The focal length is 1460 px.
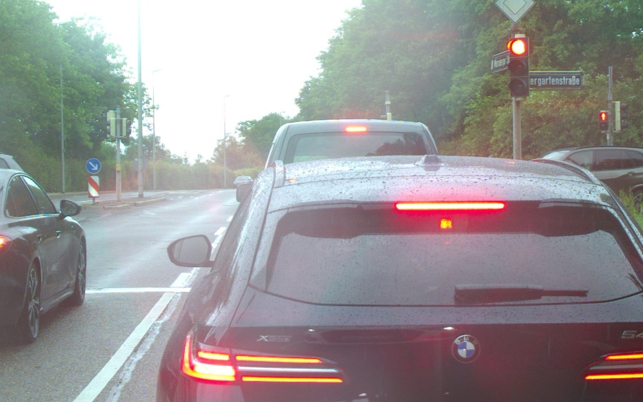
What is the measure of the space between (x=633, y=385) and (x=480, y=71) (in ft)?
184

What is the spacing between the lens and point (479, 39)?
6357 centimetres

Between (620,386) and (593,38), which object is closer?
(620,386)

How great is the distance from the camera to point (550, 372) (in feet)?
13.6

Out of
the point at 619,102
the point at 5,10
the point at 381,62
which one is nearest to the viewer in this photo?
the point at 619,102

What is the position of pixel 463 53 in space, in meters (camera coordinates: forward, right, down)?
(64.58, 6.27, -6.49)

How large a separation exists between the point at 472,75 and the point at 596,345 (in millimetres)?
56160

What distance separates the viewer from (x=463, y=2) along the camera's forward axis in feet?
210

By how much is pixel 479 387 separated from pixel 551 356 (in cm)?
22

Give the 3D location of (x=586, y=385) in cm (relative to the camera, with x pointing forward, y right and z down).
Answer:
(420, 76, 52)

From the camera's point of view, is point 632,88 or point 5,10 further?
point 5,10

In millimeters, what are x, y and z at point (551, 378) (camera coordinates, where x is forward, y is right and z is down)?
(4154, 651, 500)

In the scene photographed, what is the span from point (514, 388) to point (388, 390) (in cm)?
36

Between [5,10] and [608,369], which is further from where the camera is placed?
[5,10]

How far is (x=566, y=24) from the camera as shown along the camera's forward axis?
60973 millimetres

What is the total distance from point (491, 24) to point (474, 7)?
17.4 feet

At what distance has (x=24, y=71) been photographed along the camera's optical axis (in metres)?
78.9

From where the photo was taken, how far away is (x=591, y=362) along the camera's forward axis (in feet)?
13.3

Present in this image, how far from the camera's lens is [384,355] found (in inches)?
162

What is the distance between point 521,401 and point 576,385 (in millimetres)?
177

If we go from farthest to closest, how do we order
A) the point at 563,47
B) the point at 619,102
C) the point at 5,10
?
the point at 5,10 > the point at 563,47 > the point at 619,102

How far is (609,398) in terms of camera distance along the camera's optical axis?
4.16 meters

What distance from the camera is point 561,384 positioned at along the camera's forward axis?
4.18 metres
